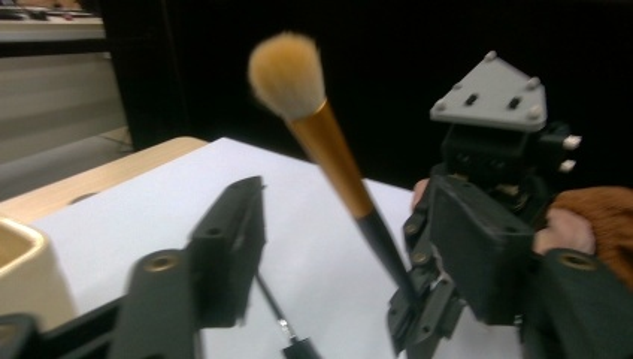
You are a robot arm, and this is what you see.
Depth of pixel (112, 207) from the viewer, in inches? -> 15.4
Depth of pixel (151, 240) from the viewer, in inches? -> 13.7
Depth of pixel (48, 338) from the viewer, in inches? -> 2.2
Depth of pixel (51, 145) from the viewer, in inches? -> 54.0
